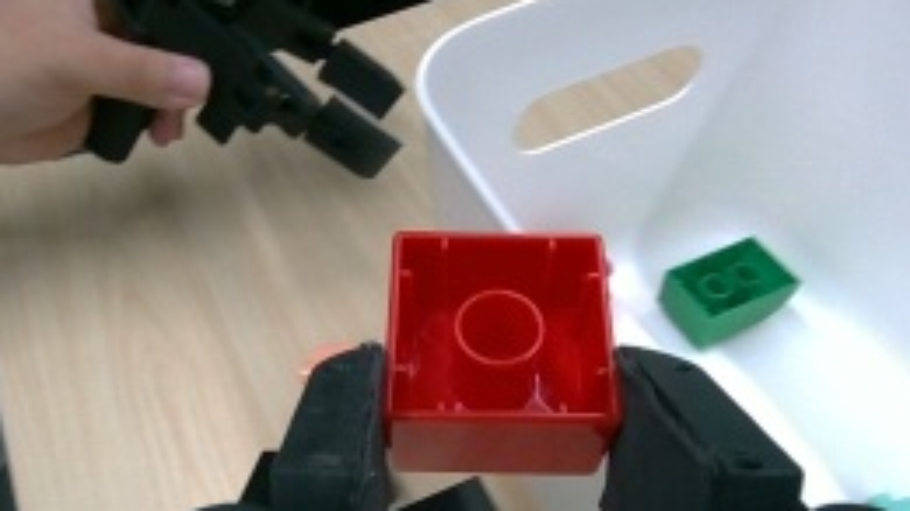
**Question:** Moving straight from the camera at a steady speed, which of the green brick near <733, 288> or the red brick near <498, 355> would be reached sooner?
**Answer:** The red brick.

**Question:** Does nudging the red brick near <498, 355> on its left side, as the camera sees it, move it farther or closer, relative to the green brick near <733, 288>?
**Answer:** Closer.

**Question:** Would the green brick near <733, 288> need a longer hook than the red brick near <498, 355> to pull it in to the camera?
**Answer:** Yes.

**Question:** After trading the spots of the red brick near <498, 355> and the green brick near <733, 288>, which way would the green brick near <733, 288> have moved in the picture, left or right?
**Answer:** Left.

